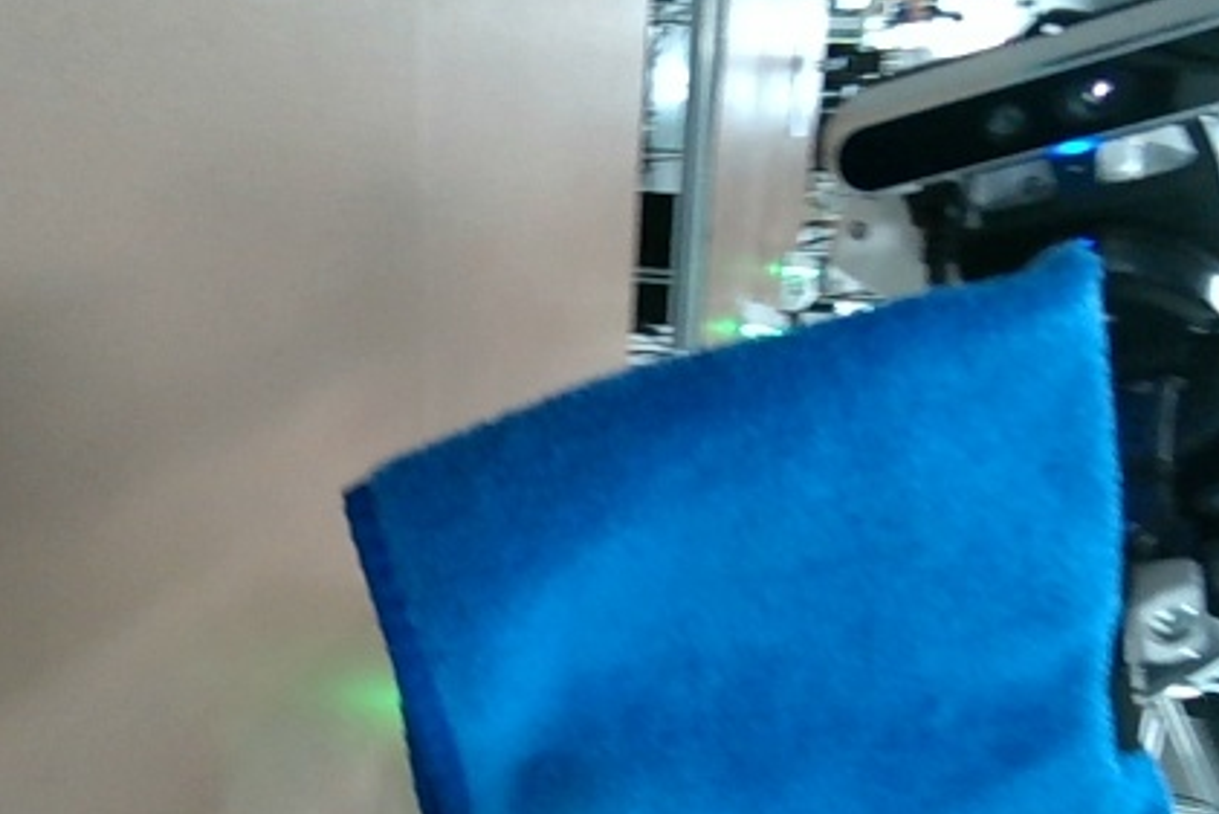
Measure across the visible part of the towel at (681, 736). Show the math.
Real span ≈ 12.8 cm
Endpoints: (421, 807), (1117, 620)
Span in the image = √((1117 - 421)² + (807 - 620)²) = 721 px
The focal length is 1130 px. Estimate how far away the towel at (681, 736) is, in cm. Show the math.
Distance = focal length · real span / span in the image = 1130 · 12.8 / 721 = 20.1 cm
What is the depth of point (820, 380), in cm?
19.4
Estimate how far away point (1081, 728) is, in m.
0.204
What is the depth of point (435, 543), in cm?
18.6
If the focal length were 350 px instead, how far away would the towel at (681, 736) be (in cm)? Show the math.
Distance = focal length · real span / span in the image = 350 · 12.8 / 721 = 6.2 cm
